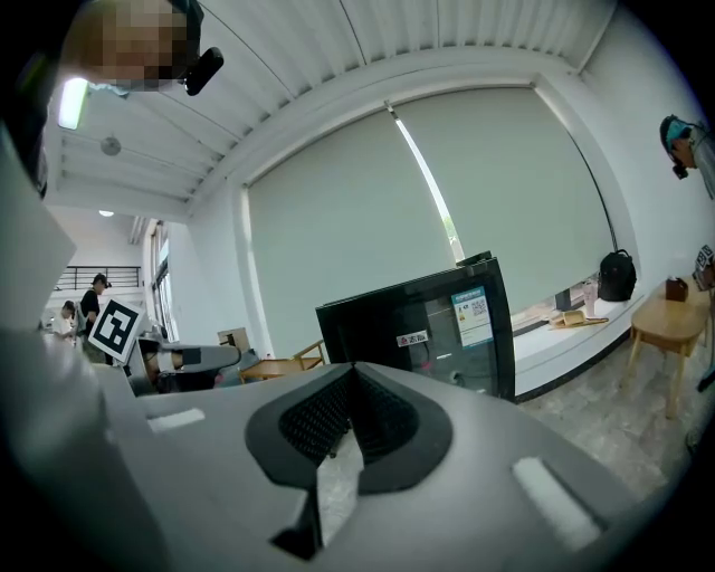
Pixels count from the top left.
Operator: Range to pixel (266, 344)? Report lengths in m. Answer in a sentence.
Robot: Measured from the camera, pixel (266, 344) is 1.54 m away.
Operator: Could you check which is nearer to the camera, pixel (331, 127) or pixel (441, 265)? Answer in a sentence.
Robot: Of the two, pixel (331, 127) and pixel (441, 265), the one nearest the camera is pixel (441, 265).
Operator: Which is the more distant of pixel (261, 173) and pixel (335, 244)? Answer in a sentence.
Robot: Between pixel (335, 244) and pixel (261, 173), the one that lies farther from the camera is pixel (261, 173).
Operator: Q: distance between pixel (441, 265) and pixel (335, 244)? Report lengths in m. Answer in a sentence.
Robot: distance from pixel (441, 265) to pixel (335, 244) is roughly 0.82 m
Operator: Roughly how far is pixel (303, 318) from pixel (331, 127) in the actual scene? Report lengths in m. Answer in a sentence.
Robot: The segment joining pixel (303, 318) and pixel (331, 127) has a length of 1.87 m.
